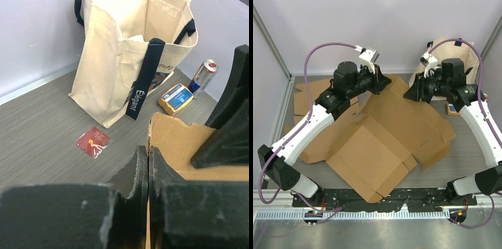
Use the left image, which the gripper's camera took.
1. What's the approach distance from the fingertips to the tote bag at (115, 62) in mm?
277 millimeters or so.
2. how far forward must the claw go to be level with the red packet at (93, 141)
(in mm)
Roughly 224 millimeters.
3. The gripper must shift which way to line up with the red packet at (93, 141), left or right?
My answer: left.
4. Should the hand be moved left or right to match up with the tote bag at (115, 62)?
Pretty sure it's left.
